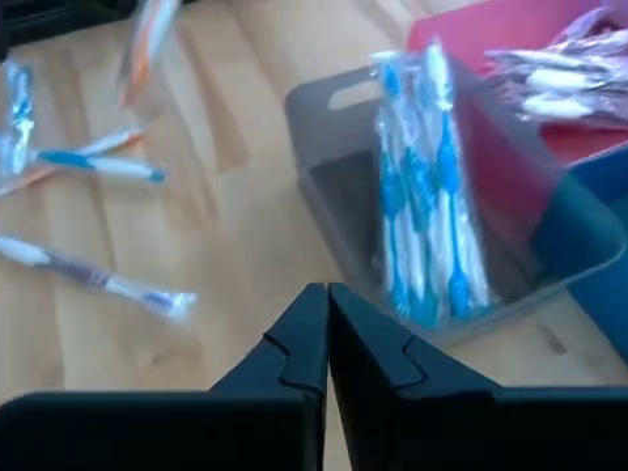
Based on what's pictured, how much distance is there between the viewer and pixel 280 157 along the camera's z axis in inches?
14.74

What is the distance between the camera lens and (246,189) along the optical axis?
1.164 ft

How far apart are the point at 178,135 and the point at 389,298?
250mm

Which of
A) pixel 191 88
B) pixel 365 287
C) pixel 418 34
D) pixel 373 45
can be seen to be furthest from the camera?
pixel 373 45

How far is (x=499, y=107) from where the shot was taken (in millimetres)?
298

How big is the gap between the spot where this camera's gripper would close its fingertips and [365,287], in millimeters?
195

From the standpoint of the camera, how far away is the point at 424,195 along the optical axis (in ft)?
0.92

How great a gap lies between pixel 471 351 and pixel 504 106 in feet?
0.55

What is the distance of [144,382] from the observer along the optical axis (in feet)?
0.88

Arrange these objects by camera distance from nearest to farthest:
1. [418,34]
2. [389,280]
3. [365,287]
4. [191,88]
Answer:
1. [389,280]
2. [365,287]
3. [418,34]
4. [191,88]

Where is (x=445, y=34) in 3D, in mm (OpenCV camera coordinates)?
(117, -179, 383)

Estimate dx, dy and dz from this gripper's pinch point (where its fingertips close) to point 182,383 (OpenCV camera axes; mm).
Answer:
(-89, 77, 159)

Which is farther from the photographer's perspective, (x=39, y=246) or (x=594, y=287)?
(x=39, y=246)

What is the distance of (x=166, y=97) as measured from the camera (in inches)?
16.49

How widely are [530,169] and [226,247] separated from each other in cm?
21.8

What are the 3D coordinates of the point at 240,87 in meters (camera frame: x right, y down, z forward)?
(-0.075, -0.150, 0.426)

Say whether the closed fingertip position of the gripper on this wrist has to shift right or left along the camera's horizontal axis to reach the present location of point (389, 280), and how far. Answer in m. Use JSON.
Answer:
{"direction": "right", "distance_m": 0.041}

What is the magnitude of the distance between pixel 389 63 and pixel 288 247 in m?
0.15

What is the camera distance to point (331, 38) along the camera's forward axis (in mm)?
471

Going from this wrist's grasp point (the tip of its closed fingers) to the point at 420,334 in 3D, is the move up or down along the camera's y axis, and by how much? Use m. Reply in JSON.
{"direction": "down", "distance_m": 0.039}

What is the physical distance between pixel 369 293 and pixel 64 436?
10.57 inches

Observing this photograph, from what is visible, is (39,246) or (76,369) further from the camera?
(39,246)

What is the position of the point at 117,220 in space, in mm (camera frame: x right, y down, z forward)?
(-159, -12, 337)

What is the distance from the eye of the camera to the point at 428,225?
27.2cm

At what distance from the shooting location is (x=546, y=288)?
0.28 metres

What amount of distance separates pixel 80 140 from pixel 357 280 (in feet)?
0.94

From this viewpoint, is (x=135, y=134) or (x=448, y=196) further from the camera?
(x=135, y=134)
